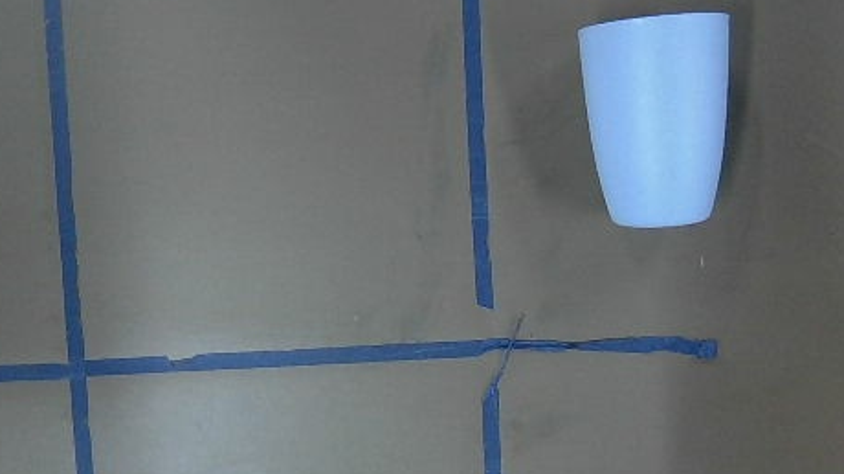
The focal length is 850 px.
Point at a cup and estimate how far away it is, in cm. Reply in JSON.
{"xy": [652, 70], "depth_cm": 43.1}
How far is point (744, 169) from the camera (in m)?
0.501
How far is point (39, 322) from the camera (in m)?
0.506
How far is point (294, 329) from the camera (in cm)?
50.6
